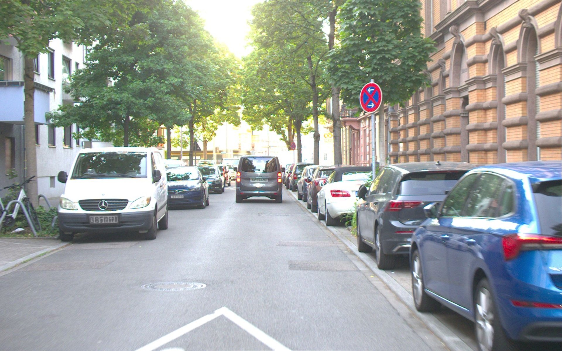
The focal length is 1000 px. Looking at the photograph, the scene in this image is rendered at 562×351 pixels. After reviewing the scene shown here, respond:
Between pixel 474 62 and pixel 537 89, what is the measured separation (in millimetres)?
6992

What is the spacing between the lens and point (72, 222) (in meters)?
19.2

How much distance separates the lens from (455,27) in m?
32.2

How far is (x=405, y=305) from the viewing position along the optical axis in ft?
35.3

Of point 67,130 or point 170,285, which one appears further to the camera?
point 67,130

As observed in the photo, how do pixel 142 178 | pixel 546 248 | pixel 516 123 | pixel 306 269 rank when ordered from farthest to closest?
pixel 516 123
pixel 142 178
pixel 306 269
pixel 546 248

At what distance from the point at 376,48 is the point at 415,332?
12.4m

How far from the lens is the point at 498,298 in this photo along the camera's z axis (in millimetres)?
7068

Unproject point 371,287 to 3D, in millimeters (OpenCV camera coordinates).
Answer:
(1111, 1380, 12067)

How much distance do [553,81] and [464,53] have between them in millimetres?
9403

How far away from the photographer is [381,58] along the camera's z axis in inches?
798

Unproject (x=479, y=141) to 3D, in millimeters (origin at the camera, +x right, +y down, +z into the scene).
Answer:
(5847, -888, 29191)

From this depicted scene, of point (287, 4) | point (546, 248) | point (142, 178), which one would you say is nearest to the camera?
point (546, 248)

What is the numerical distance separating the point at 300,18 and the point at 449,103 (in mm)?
7212

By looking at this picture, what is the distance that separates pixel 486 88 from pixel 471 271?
2117 cm

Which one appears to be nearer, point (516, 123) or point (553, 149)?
point (553, 149)

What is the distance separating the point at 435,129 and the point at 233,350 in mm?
31573

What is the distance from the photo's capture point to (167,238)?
1972 cm

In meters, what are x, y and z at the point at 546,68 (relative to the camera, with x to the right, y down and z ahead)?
(6.45, -2.47, 24.15)

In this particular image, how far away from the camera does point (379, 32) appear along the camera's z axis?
2019 cm

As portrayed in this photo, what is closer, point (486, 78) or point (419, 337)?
point (419, 337)

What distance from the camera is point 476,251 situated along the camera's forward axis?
25.2ft

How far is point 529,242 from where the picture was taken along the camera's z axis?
665 centimetres
